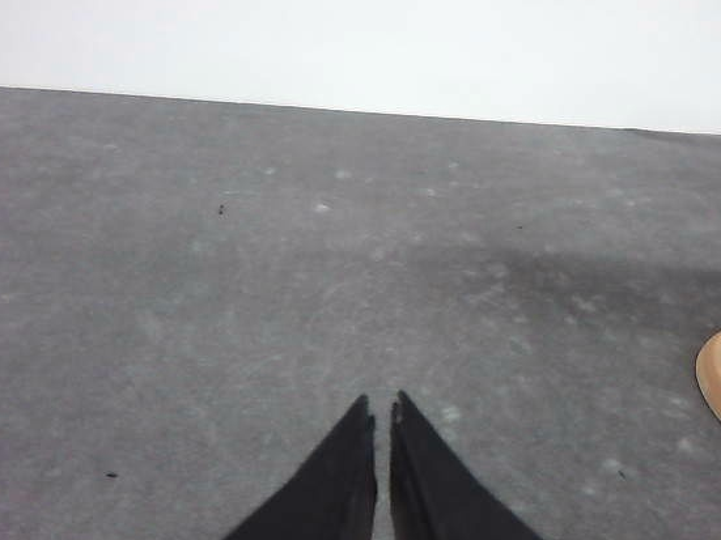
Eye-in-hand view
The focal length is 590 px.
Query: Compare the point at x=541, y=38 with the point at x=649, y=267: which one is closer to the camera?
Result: The point at x=649, y=267.
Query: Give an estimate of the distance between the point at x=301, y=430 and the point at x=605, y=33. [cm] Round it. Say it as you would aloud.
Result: Sixty-one centimetres.
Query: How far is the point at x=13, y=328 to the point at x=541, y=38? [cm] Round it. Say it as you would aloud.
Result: Sixty-one centimetres.
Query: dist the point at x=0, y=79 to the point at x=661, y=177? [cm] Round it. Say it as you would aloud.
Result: Seventy-three centimetres.
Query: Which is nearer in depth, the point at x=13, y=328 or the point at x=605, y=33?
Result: The point at x=13, y=328.
